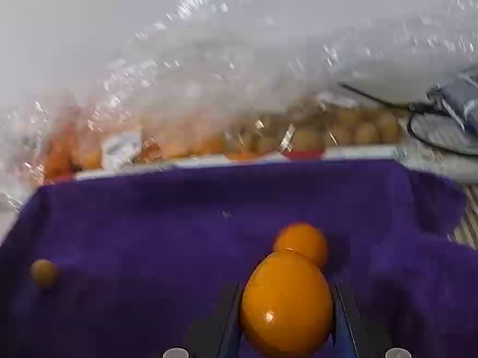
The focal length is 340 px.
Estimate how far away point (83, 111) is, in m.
0.34
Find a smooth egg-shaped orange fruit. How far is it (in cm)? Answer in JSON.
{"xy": [286, 311], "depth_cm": 9.9}
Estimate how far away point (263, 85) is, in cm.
28.6
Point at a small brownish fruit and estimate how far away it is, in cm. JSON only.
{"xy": [43, 272], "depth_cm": 20.7}
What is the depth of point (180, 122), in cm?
30.7
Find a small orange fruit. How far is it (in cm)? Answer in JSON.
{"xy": [301, 242], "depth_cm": 18.5}
